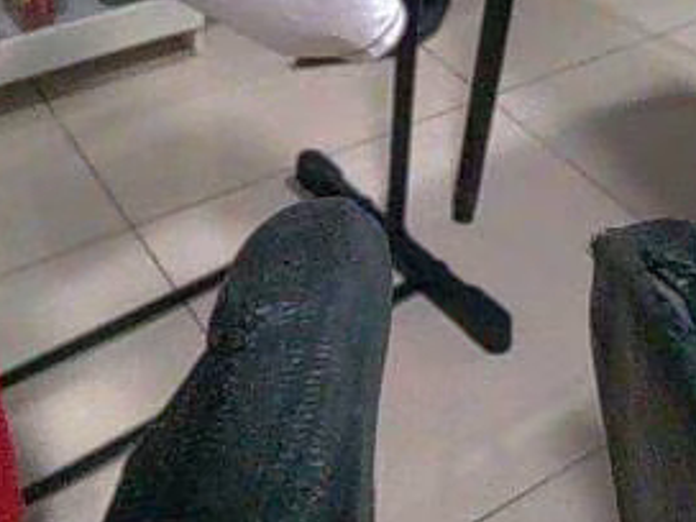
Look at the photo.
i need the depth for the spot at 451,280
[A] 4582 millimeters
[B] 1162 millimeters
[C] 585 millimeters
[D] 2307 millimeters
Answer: B
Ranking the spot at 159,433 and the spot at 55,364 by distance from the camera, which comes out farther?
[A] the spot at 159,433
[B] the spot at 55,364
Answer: B
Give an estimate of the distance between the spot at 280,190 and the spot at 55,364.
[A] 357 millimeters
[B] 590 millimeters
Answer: A
